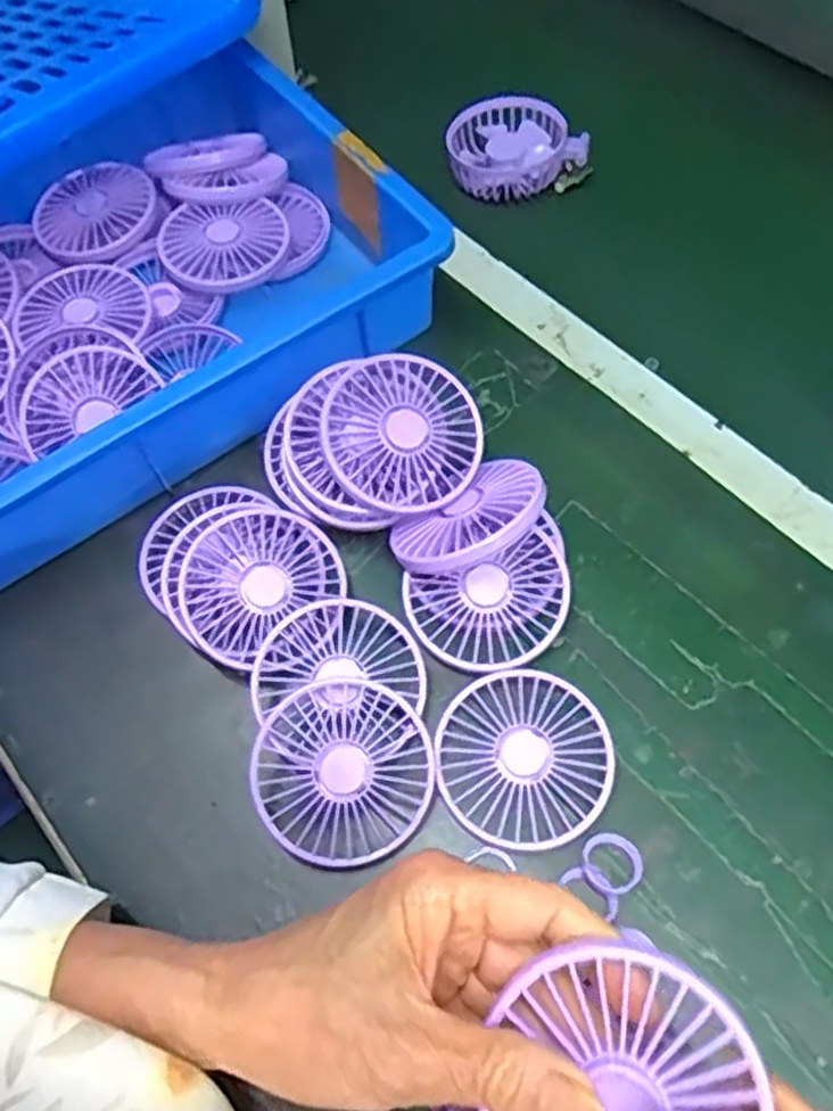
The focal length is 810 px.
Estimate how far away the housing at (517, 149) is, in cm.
62.8
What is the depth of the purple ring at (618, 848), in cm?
37.9
